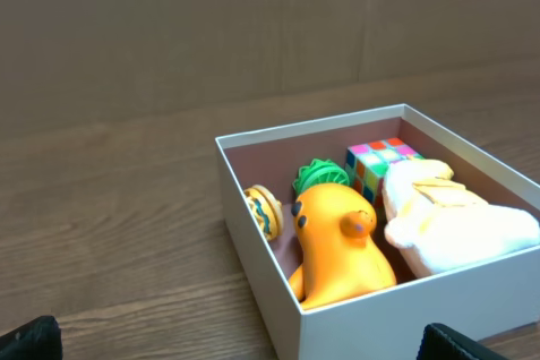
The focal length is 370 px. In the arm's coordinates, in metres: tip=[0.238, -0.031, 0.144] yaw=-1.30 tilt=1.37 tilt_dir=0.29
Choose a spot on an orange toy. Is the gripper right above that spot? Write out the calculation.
Orange toy: at (345, 270)
Where the gripper would land: below the image
Error right in the image: about 0.061 m
Error up in the image: about 0.105 m
Image right, in the arm's axes = (cos(yaw), sin(yaw)) = (cos(-1.30), sin(-1.30)) = (0.267, -0.964)
Image up, in the arm's axes = (-sin(yaw), cos(yaw)) = (0.964, 0.267)
Move = error right * image right + error up * image up = 0.061 * (0.267, -0.964) + 0.105 * (0.964, 0.267) = (0.118, -0.031) m
Goal = tip + move = (0.238, -0.031) + (0.118, -0.031) = (0.356, -0.062) m
Length of the move = sqrt(0.118^2 + (-0.031)^2) = 0.122 m
Lined up (within 0.02 m)? 0.122 >= 0.02, so no
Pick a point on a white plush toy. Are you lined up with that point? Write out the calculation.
White plush toy: at (451, 231)
Where the gripper would land: below the image
Error right in the image: about 0.134 m
Error up in the image: about 0.126 m
Image right, in the arm's axes = (cos(yaw), sin(yaw)) = (cos(-1.30), sin(-1.30)) = (0.267, -0.964)
Image up, in the arm's axes = (-sin(yaw), cos(yaw)) = (0.964, 0.267)
Move = error right * image right + error up * image up = 0.134 * (0.267, -0.964) + 0.126 * (0.964, 0.267) = (0.157, -0.096) m
Goal = tip + move = (0.238, -0.031) + (0.157, -0.096) = (0.395, -0.127) m
Length of the move = sqrt(0.157^2 + (-0.096)^2) = 0.184 m
Lined up (within 0.02 m)? 0.184 >= 0.02, so no
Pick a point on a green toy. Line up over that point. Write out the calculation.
Green toy: at (323, 171)
Where the gripper would land: below the image
Error right in the image: about 0.069 m
Error up in the image: about 0.234 m
Image right, in the arm's axes = (cos(yaw), sin(yaw)) = (cos(-1.30), sin(-1.30)) = (0.267, -0.964)
Image up, in the arm's axes = (-sin(yaw), cos(yaw)) = (0.964, 0.267)
Move = error right * image right + error up * image up = 0.069 * (0.267, -0.964) + 0.234 * (0.964, 0.267) = (0.244, -0.004) m
Goal = tip + move = (0.238, -0.031) + (0.244, -0.004) = (0.482, -0.035) m
Length of the move = sqrt(0.244^2 + (-0.004)^2) = 0.244 m
Lined up to begin with (within 0.02 m)? 0.244 >= 0.02, so no
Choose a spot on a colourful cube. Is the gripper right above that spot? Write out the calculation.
Colourful cube: at (370, 157)
Where the gripper would land: below the image
Error right in the image: about 0.115 m
Error up in the image: about 0.244 m
Image right, in the arm's axes = (cos(yaw), sin(yaw)) = (cos(-1.30), sin(-1.30)) = (0.267, -0.964)
Image up, in the arm's axes = (-sin(yaw), cos(yaw)) = (0.964, 0.267)
Move = error right * image right + error up * image up = 0.115 * (0.267, -0.964) + 0.244 * (0.964, 0.267) = (0.266, -0.046) m
Goal = tip + move = (0.238, -0.031) + (0.266, -0.046) = (0.504, -0.077) m
Length of the move = sqrt(0.266^2 + (-0.046)^2) = 0.270 m
Lined up (within 0.02 m)? 0.270 >= 0.02, so no
